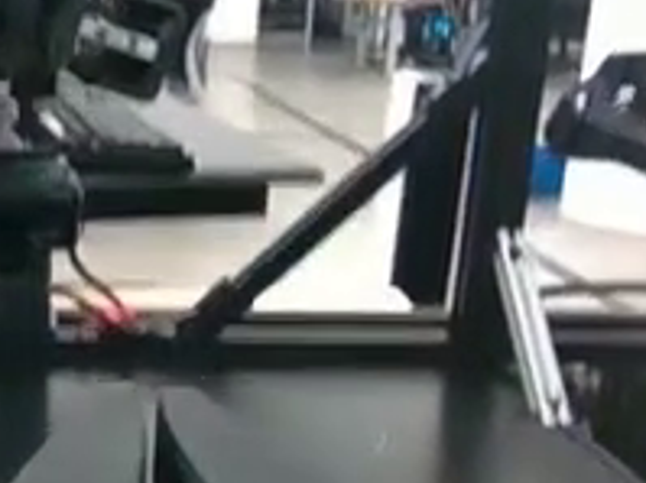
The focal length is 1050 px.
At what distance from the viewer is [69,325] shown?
2.639 feet

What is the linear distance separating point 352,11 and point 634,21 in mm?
1088

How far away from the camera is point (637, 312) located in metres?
0.977

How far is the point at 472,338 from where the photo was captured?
871 mm

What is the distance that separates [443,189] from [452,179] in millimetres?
11

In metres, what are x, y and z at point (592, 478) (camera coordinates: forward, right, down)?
(0.670, 0.150, 0.139)

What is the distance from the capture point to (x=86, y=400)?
0.684 metres

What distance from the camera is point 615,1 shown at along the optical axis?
3.965 metres

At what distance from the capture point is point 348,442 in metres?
0.672

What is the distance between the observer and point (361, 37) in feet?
14.814

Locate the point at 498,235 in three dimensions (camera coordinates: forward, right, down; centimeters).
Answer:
(88.5, 13.0, -0.5)

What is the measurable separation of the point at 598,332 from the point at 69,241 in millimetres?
447

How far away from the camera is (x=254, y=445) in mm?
90

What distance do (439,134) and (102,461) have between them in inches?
31.71

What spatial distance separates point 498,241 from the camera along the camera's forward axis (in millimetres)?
885

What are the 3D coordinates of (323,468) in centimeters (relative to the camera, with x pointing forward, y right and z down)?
(63.9, -0.3, 13.4)
